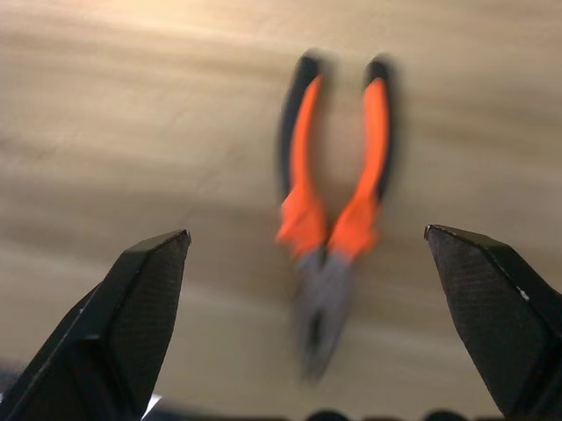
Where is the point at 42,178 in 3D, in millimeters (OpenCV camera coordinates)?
(-119, -17, 172)

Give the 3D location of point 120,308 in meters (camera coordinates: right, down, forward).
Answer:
(-0.029, 0.018, 0.064)

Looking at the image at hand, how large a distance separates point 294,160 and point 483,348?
0.103m

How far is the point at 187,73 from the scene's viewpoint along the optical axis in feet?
0.577

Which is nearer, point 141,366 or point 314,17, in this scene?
point 141,366

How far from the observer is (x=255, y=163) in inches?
6.64

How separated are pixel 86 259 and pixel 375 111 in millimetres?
155

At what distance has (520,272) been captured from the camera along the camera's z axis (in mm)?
71

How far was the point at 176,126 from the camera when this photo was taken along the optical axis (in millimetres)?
173

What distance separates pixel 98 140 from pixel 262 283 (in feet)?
0.360

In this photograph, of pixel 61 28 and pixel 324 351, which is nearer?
pixel 324 351

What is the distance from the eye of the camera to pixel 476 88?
0.168 m

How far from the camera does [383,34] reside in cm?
17.4

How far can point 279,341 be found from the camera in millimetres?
156

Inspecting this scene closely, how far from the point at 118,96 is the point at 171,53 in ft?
0.116

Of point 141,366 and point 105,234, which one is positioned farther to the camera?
point 105,234

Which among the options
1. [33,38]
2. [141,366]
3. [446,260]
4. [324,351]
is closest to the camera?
[141,366]

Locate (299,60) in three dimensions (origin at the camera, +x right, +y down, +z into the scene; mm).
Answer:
(11, -75, 170)

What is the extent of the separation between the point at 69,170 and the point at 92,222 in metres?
0.030

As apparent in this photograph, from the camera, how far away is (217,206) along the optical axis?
0.166 m

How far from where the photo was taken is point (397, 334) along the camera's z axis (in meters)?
0.152

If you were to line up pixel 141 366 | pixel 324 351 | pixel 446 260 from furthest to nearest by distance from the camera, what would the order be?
pixel 324 351, pixel 446 260, pixel 141 366

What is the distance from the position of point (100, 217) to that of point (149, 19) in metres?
0.107
